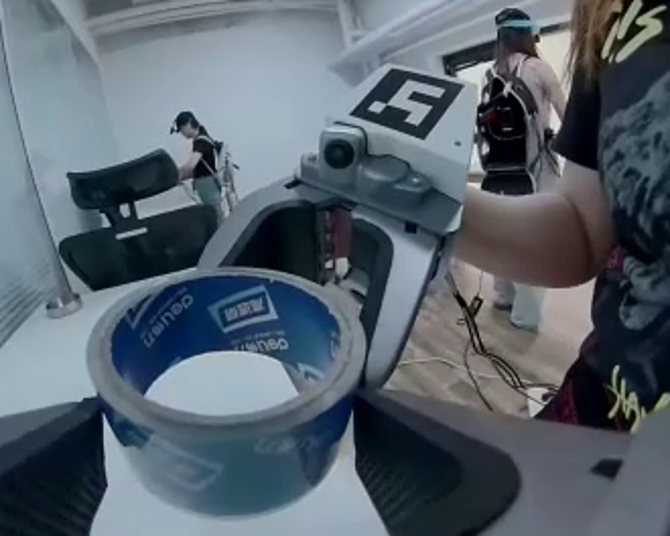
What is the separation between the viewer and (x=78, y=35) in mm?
1458

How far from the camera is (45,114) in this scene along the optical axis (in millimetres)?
883

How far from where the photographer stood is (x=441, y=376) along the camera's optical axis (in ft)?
4.90

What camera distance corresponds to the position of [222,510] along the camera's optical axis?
0.250 feet

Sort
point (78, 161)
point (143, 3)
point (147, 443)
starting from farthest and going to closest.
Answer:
point (143, 3), point (78, 161), point (147, 443)

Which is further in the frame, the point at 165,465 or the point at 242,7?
the point at 242,7

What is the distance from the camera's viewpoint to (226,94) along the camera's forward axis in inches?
119.64

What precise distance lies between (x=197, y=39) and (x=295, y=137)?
5.489ft

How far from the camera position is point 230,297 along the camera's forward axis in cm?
11.9

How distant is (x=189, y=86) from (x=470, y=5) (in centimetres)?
288.2

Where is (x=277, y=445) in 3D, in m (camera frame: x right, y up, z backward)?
(-0.012, -0.045, -0.072)

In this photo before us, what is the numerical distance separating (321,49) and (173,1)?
76.26 inches

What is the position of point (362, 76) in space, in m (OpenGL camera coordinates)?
(0.490, 2.455, -3.682)

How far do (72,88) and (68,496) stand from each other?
7.757 feet

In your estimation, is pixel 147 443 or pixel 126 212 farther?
pixel 126 212

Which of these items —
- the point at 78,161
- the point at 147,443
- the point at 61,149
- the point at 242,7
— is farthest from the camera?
the point at 242,7

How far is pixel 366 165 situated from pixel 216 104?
361.9 cm

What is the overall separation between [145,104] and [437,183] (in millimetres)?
3643

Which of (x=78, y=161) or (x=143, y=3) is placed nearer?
(x=78, y=161)

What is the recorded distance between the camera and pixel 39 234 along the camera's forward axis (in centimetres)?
74.9

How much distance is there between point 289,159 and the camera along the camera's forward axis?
11.967ft

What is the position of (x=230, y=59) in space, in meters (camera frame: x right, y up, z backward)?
(-1.063, 2.436, -2.940)

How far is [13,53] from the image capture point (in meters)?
0.58
